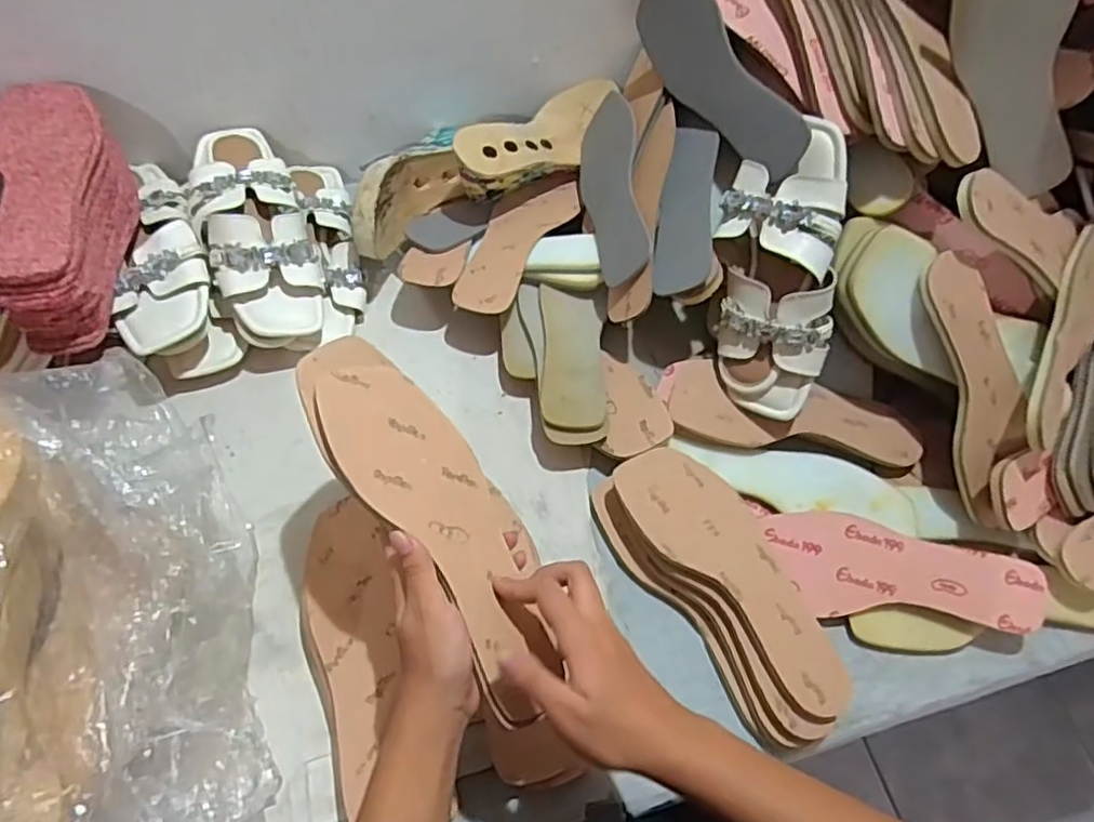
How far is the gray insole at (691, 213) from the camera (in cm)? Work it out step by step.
Endpoints: (697, 128), (679, 295)
Actual size ≈ 15.0 cm
Size in pixels = sqrt((697 - 679)^2 + (295 - 128)^2) = 168 px
Focal length ≈ 680 px
Distance from the camera = focal length * actual size / size in pixels = 680 * 15.0 / 168 = 60.7 cm
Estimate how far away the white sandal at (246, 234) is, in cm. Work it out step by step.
Endpoints: (219, 130), (295, 350)
Actual size ≈ 22.4 cm
Size in pixels = sqrt((295 - 219)^2 + (350 - 130)^2) = 233 px
Distance from the camera = focal length * actual size / size in pixels = 680 * 22.4 / 233 = 65.4 cm
